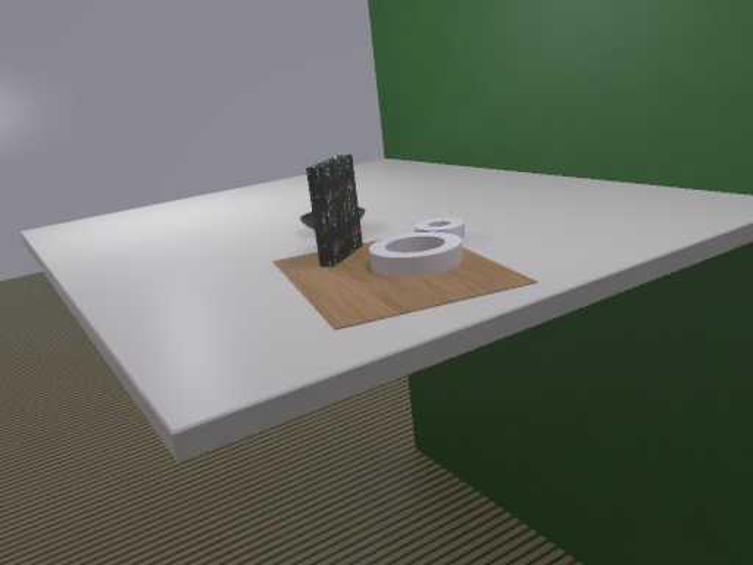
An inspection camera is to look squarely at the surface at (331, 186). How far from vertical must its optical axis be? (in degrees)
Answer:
89 degrees
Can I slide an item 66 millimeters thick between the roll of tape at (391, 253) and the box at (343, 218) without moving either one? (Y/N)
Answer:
N
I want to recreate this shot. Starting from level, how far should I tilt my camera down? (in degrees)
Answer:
18 degrees
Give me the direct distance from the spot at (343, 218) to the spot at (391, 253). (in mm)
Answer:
115 millimeters
